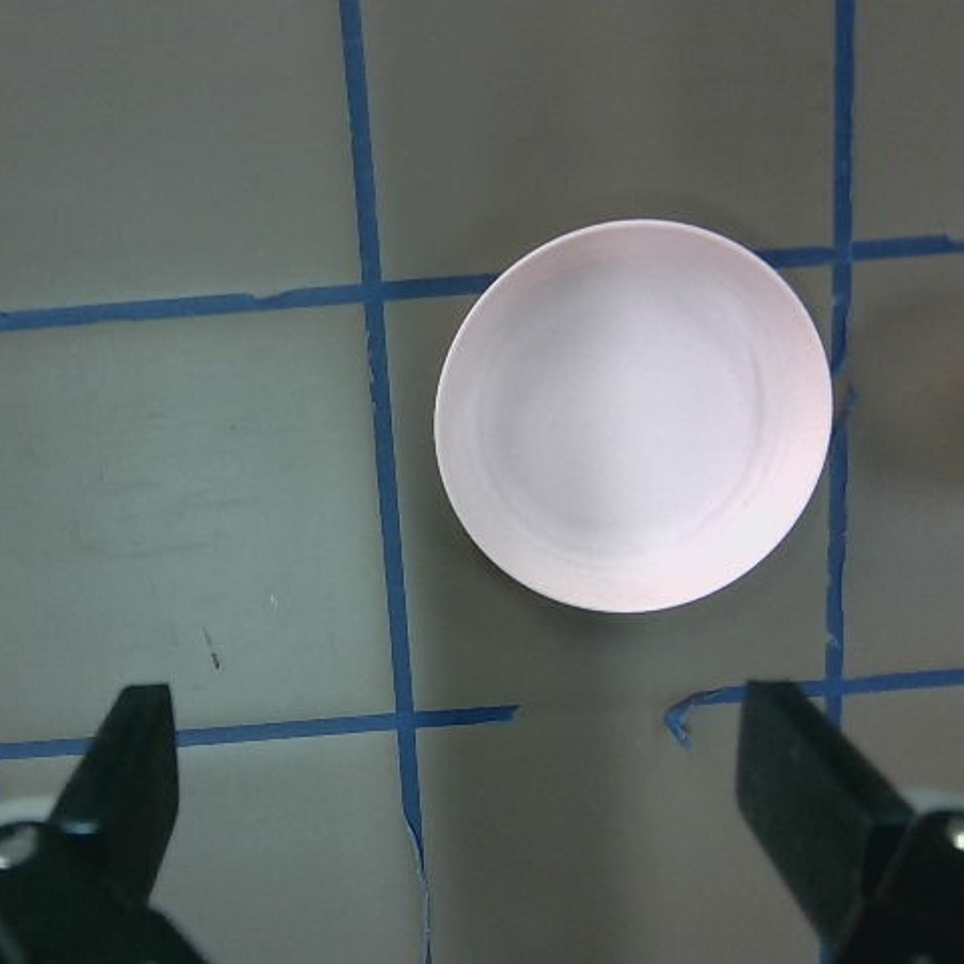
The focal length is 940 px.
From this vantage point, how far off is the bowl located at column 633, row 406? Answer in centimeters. Approximately 48.8 centimeters.
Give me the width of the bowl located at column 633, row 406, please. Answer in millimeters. Approximately 197 millimeters.
